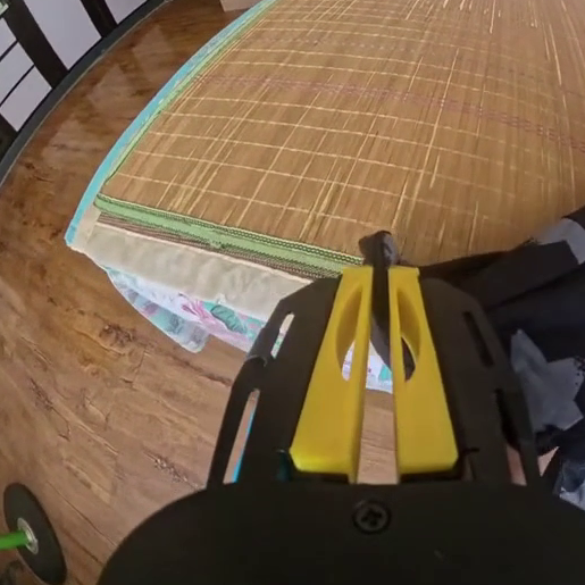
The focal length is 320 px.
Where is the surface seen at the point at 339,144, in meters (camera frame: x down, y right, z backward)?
(-0.185, 0.052, -0.372)

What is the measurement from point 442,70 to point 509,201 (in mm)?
267

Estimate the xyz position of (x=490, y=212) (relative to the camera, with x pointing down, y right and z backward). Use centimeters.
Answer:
(-8.6, 21.0, -29.1)

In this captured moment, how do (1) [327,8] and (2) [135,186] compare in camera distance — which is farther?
(1) [327,8]

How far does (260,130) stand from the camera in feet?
1.368

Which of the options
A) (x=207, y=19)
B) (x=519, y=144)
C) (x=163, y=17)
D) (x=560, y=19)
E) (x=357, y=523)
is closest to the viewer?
(x=357, y=523)

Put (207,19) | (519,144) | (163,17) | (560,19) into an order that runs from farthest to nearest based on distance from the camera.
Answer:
(163,17), (207,19), (560,19), (519,144)

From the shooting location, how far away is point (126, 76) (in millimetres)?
2322

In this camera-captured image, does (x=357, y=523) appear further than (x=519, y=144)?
No

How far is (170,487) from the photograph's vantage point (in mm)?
1134

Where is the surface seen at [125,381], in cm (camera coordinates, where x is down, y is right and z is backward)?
(38.5, -74.9, -132.7)

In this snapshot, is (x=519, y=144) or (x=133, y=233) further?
(x=133, y=233)

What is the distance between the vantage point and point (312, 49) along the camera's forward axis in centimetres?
47.3

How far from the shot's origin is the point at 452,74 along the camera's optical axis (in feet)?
1.239

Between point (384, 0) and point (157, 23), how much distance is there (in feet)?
11.921

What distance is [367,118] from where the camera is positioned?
1.241ft

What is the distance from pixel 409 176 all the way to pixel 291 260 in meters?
0.164

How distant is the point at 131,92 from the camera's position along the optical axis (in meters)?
2.162

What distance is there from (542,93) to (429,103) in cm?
20.3

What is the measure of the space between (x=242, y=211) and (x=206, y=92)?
288 mm

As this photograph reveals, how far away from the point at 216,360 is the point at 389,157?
1072 millimetres

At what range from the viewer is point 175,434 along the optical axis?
3.922 ft

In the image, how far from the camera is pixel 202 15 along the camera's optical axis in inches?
95.83
